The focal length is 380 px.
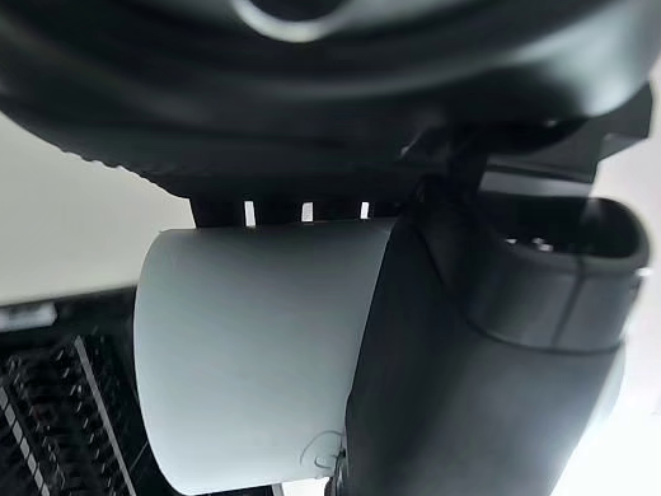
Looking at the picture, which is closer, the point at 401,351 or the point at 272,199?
the point at 401,351

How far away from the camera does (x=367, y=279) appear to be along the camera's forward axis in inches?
3.43

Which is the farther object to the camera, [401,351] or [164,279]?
[164,279]

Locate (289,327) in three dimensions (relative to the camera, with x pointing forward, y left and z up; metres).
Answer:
(0.083, 0.009, -0.018)

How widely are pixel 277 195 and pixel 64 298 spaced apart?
32.6 cm

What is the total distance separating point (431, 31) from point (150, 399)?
3.31 inches

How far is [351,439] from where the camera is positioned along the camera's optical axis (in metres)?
0.080

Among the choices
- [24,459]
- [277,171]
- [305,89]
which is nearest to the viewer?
[305,89]

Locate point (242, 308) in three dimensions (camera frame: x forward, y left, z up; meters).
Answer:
(0.084, 0.020, -0.014)

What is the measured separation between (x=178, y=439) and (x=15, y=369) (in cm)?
38.3

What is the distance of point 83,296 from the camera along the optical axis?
0.334m

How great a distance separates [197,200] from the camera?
0.107 meters

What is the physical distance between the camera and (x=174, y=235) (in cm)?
9.7

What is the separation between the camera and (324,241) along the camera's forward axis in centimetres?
9.4

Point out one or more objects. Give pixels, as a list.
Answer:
- mug [254, 351]

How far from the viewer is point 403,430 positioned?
0.063 m

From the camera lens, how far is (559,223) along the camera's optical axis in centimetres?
5.5
